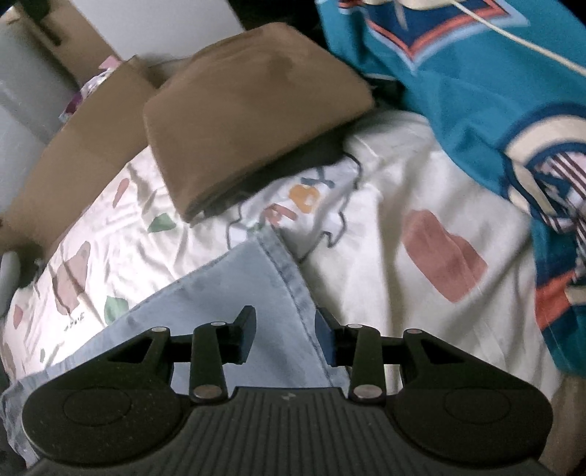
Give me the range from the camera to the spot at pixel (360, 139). It's 28.8 cm away.
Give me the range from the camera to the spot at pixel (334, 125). Around 26.1 cm.
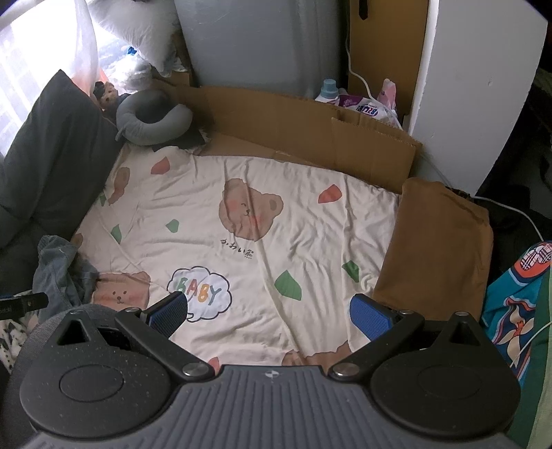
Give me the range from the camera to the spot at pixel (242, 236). It's 65.6 cm away.
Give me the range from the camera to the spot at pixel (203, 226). Around 68.3 cm.
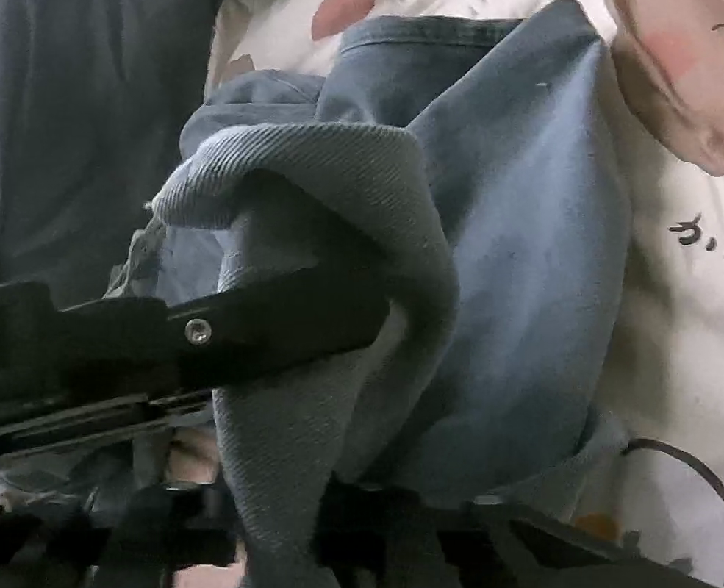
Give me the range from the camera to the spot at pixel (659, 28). It's 24.5 cm away.
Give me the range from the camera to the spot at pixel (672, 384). Around 18.5 cm.
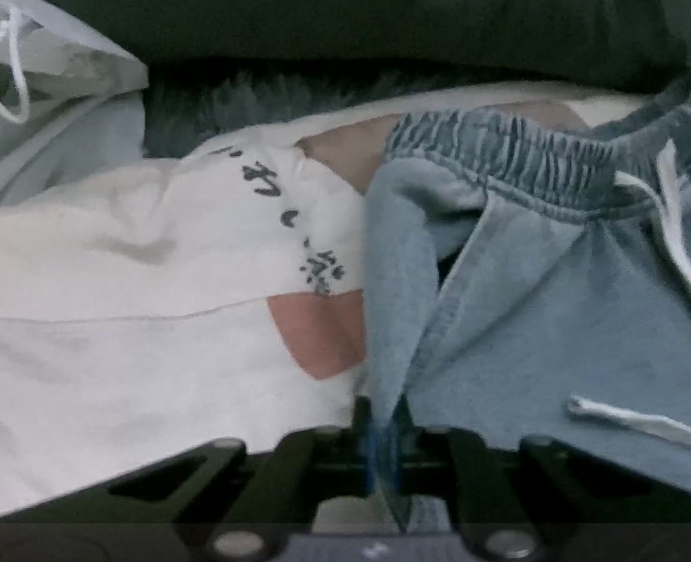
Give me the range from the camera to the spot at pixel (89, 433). It's 14.3 cm away.
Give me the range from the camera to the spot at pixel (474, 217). Around 17.9 cm.
